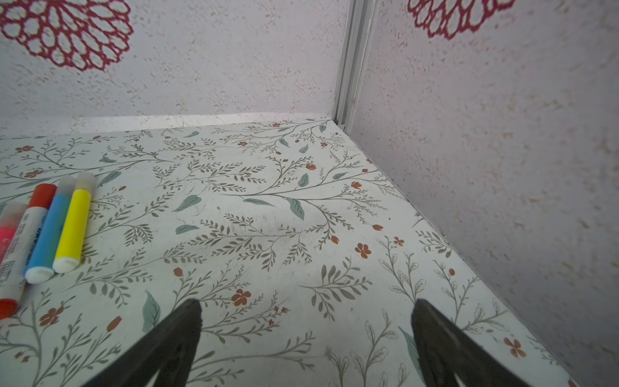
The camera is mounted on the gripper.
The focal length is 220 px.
(1) How far must the fingertips go to be at the yellow pen at 67,258, in inches?
Solution: roughly 8.8 inches
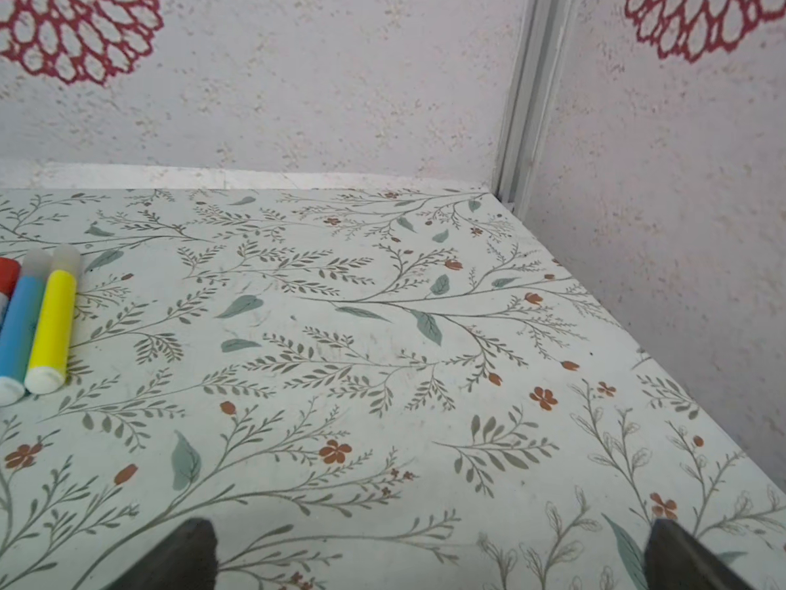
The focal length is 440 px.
(2) How far must the fingertips go to be at the yellow pen at 50,351, in inches?
Solution: roughly 9.7 inches
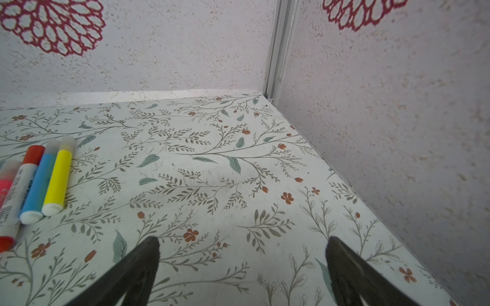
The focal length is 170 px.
(3) How far must the fingertips go to be at the yellow pen at 53,204, in inches?
Solution: roughly 8.8 inches
